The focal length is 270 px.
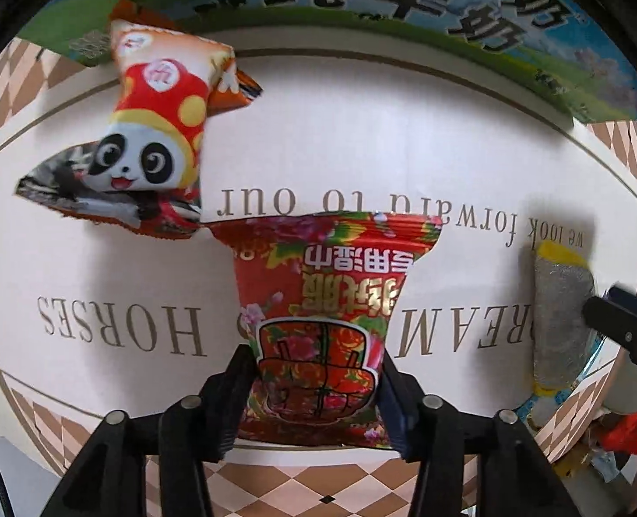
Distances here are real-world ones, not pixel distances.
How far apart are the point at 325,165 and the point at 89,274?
0.116m

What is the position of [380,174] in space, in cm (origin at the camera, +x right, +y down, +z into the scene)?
(2.3, -3.2, 9.5)

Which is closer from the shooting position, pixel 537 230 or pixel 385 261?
pixel 385 261

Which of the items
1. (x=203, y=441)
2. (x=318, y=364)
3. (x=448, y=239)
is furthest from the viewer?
(x=448, y=239)

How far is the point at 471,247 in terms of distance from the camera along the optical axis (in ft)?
0.342

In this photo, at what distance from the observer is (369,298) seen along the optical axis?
0.077 meters

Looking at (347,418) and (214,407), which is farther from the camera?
(347,418)

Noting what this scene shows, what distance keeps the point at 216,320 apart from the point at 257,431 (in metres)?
0.051

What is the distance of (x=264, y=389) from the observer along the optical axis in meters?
0.090

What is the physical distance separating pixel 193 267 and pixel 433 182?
0.100 metres

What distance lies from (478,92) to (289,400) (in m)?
0.157

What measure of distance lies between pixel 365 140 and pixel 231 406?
0.334 ft

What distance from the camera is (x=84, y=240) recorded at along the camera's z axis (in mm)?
89

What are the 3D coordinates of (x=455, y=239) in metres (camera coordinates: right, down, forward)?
(0.058, -0.009, 0.103)

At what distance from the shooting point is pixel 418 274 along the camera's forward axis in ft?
0.349

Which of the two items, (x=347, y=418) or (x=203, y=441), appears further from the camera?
(x=347, y=418)

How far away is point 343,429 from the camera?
0.092 meters

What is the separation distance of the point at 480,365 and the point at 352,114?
0.138 meters

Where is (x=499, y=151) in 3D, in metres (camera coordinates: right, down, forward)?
(0.084, -0.051, 0.097)

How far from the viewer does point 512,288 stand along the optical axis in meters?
0.111

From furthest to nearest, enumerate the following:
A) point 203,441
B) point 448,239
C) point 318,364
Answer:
point 448,239 > point 318,364 > point 203,441

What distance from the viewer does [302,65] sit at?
0.084 m

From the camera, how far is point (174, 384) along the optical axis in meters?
0.106
